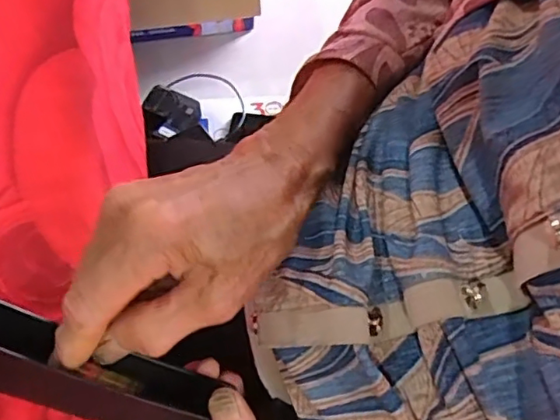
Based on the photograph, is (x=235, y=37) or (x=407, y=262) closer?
(x=407, y=262)

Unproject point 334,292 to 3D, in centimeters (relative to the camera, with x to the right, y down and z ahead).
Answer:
(2.3, 3.5, 24.5)

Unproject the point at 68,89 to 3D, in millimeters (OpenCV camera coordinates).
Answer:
(-128, -73, 341)

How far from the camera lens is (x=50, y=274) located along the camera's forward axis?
29.3 centimetres

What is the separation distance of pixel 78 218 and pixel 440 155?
19.0cm

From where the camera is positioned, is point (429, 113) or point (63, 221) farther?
point (63, 221)

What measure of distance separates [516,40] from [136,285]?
175 millimetres

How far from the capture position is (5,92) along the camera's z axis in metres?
0.34

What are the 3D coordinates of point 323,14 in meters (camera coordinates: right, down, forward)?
(0.085, -0.391, 1.141)

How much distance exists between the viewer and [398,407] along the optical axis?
237 mm

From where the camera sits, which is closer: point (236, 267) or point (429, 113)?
point (236, 267)

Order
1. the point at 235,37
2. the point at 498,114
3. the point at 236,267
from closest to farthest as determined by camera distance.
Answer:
the point at 498,114 < the point at 236,267 < the point at 235,37

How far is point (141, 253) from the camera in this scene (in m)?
0.22

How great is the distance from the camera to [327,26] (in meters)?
1.16

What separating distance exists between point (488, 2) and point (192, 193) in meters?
0.15

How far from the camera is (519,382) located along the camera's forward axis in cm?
22.6

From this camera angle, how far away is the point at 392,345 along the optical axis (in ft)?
0.85

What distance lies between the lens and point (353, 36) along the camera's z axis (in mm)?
328

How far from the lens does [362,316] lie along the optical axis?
241mm

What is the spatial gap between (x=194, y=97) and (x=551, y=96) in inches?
27.40

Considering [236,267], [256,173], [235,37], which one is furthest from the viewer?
[235,37]

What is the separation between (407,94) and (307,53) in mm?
899

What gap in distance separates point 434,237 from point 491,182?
0.03m
